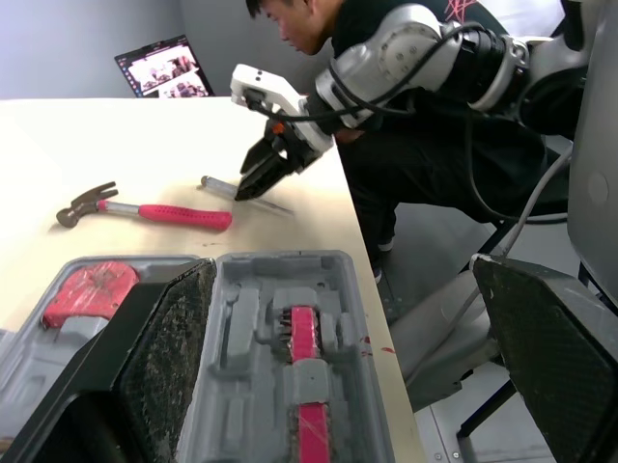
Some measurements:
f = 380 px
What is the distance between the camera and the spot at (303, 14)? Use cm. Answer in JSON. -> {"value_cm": 85.0}
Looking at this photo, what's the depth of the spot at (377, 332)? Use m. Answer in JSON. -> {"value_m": 0.275}
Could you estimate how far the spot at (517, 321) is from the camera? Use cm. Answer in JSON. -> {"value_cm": 8.2}
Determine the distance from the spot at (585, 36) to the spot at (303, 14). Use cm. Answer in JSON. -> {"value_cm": 71.7}
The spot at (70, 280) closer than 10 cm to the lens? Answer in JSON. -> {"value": false}
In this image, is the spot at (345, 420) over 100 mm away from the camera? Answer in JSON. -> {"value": true}
